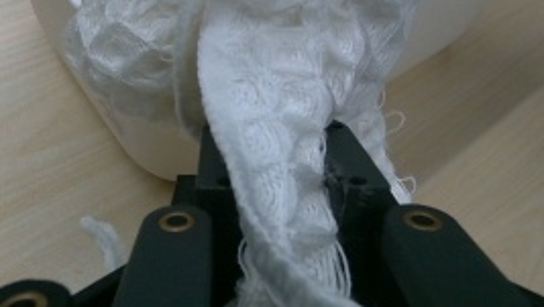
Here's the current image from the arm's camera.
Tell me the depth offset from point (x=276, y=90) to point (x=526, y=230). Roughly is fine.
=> Approximately 6 in.
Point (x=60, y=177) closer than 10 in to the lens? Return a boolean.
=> True
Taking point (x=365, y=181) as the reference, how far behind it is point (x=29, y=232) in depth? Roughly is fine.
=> Something like 4 in.
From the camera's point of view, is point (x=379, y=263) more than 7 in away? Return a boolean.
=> False
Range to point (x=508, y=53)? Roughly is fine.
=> 12 in from the camera.
